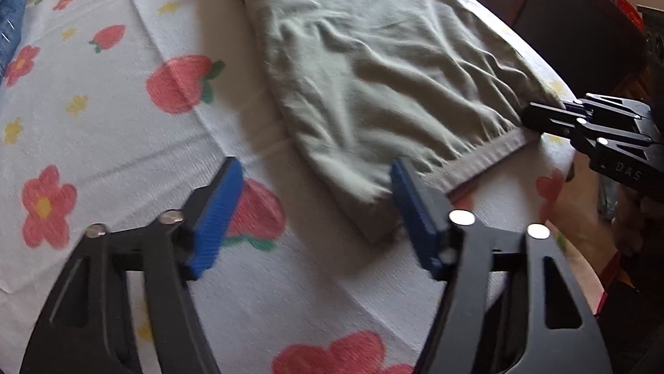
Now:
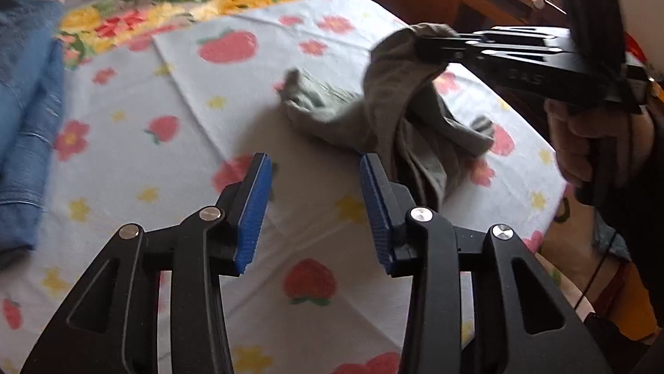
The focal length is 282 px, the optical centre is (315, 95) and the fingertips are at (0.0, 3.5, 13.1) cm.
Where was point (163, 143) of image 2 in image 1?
[104, 50]
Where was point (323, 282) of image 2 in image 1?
[268, 216]
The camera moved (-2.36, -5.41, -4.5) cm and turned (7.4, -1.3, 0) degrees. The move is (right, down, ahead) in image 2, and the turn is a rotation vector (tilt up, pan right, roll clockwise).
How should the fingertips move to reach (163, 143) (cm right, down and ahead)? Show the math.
Same point in image 1: (104, 50)
Lens distortion: too large to triangulate
Estimated depth ≈ 22.2 cm
Right of the camera ≈ -13.5 cm
Down from the camera ≈ 4.2 cm
From the fingertips = (right, down, depth) − fingertips = (-13.5, 4.2, 22.2) − (0.0, 3.5, 13.1) = (-13.5, 0.7, 9.1) cm
Between the fingers? no
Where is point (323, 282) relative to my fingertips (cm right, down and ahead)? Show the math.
Same point in image 1: (268, 216)
Lens distortion: too large to triangulate
Estimated depth ≈ 15.5 cm
Right of the camera ≈ 0.6 cm
Down from the camera ≈ 12.2 cm
From the fingertips = (right, down, depth) − fingertips = (0.6, 12.2, 15.5) − (0.0, 3.5, 13.1) = (0.6, 8.7, 2.4) cm
Between the fingers? no
